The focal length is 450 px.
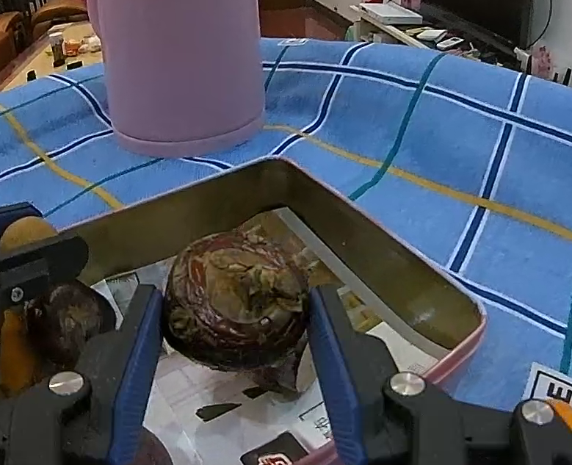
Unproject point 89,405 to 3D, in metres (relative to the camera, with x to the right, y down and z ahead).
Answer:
(-0.035, 0.033, 0.074)

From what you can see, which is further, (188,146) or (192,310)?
(188,146)

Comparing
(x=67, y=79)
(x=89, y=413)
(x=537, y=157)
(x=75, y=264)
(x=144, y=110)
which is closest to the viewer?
(x=89, y=413)

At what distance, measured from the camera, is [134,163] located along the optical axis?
331mm

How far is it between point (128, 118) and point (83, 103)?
8.9cm

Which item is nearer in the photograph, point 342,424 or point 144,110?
point 342,424

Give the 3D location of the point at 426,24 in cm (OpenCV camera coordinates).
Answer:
(70.3, -97.3, 193.8)

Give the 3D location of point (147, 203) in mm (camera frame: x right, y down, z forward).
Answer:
(-67, -14, 212)

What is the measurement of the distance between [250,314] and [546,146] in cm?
27.9

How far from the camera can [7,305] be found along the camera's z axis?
0.120 m

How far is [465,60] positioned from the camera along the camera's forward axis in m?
0.349

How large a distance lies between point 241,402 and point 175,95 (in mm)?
227

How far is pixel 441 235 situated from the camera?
0.875 feet

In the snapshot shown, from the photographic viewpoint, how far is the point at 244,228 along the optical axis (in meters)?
0.261

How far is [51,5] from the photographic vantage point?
277.3 centimetres

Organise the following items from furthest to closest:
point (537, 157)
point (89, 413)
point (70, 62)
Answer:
point (70, 62) > point (537, 157) > point (89, 413)

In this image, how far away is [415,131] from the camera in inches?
12.88

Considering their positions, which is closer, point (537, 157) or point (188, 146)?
point (537, 157)

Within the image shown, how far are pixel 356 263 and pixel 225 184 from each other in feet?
0.261

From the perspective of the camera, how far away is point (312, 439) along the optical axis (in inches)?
6.53

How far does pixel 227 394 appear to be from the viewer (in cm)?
18.3

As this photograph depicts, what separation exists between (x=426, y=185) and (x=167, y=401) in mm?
221

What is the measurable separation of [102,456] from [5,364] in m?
0.126
